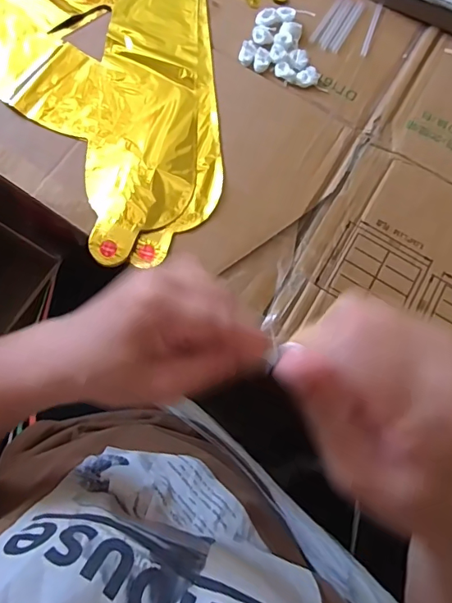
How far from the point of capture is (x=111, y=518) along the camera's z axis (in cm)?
28.5

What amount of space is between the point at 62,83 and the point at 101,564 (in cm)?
42.4

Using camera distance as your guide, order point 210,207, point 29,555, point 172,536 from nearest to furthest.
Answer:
point 29,555, point 172,536, point 210,207

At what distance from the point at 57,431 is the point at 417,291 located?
15.52 inches

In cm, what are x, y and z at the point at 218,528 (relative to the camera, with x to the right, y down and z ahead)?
(-1.0, 18.3, 42.0)

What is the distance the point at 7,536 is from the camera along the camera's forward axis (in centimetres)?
25.8

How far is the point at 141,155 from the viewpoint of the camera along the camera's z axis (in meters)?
0.438

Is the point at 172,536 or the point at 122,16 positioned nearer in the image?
the point at 172,536

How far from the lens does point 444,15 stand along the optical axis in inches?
20.37

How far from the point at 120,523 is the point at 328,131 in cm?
39.7

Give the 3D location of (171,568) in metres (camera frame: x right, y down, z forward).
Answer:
(-0.033, 0.144, 0.282)

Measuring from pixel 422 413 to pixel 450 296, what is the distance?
0.322m

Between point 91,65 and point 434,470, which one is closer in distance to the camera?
point 434,470

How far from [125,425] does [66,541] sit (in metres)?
0.240

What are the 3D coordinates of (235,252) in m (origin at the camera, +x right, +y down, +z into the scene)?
(0.007, -0.049, 0.436)

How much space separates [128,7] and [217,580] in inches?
20.91

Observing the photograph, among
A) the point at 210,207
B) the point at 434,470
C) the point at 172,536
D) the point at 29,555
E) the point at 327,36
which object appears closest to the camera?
the point at 434,470

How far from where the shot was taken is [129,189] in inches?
16.91

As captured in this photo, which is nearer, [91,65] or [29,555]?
[29,555]

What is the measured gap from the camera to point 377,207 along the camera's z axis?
18.40 inches

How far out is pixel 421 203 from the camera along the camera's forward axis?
1.558 feet

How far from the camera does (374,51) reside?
0.512m

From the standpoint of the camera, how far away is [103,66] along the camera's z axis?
453mm
